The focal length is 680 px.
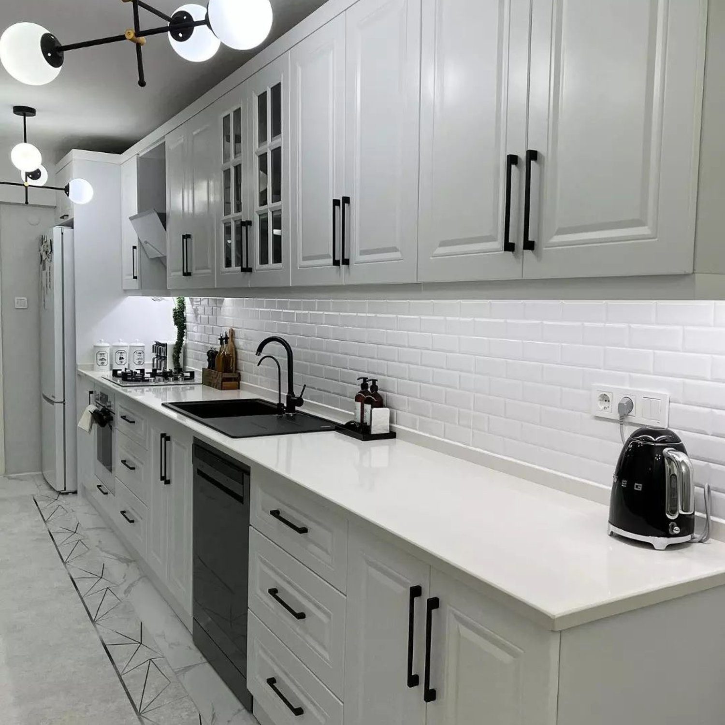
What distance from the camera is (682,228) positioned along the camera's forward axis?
128cm

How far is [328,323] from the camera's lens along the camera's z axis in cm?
320

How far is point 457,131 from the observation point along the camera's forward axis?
1.81 meters

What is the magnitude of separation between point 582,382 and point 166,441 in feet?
6.63

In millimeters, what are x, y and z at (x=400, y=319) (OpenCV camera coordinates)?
(150, -169, 2701)

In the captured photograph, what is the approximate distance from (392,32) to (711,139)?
1143 millimetres

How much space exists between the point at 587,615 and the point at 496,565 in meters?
0.22

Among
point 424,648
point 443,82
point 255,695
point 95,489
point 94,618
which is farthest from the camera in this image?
point 95,489

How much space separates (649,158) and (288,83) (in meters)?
1.73

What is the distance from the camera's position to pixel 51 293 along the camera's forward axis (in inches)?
198

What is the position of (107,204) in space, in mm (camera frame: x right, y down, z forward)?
(-1897, -1174, 5078)

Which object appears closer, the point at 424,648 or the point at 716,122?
the point at 716,122

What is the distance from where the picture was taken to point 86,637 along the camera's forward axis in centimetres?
302

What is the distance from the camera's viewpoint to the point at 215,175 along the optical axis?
11.0ft

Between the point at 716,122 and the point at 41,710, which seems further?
the point at 41,710

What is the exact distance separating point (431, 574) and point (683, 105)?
1.06 m

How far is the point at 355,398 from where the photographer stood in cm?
274

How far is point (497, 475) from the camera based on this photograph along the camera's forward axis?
2127 mm

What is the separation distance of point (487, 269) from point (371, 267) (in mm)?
573

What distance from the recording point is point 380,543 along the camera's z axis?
1646mm

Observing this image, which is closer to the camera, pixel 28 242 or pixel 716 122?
pixel 716 122

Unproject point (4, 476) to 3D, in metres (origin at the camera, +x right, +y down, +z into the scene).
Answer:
(-3.02, 0.96, 5.75)

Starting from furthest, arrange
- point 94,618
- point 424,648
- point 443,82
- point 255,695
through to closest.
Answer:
point 94,618
point 255,695
point 443,82
point 424,648
